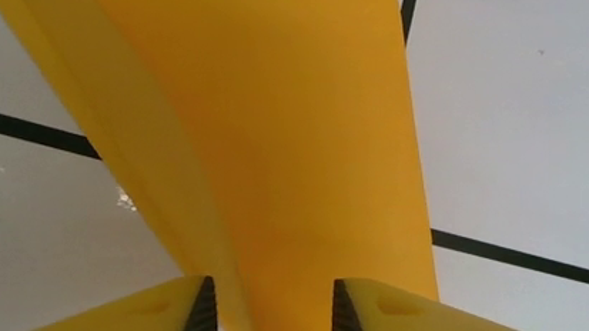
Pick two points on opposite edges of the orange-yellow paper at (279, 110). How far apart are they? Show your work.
Real size ≈ 7.7 cm
Endpoints: (139, 208), (400, 27)
Apparent size = sqrt((400 - 139)^2 + (208 - 27)^2) = 318 px
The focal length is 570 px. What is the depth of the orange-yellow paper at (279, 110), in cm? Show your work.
Distance from the camera = focal length * real size / apparent size = 570 * 7.7 / 318 = 13.8 cm
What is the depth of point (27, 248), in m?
0.113
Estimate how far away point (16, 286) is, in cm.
11.2
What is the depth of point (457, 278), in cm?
14.5
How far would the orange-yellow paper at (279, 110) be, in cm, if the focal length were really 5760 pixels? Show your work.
Distance from the camera = focal length * real size / apparent size = 5760 * 7.7 / 318 = 139.5 cm
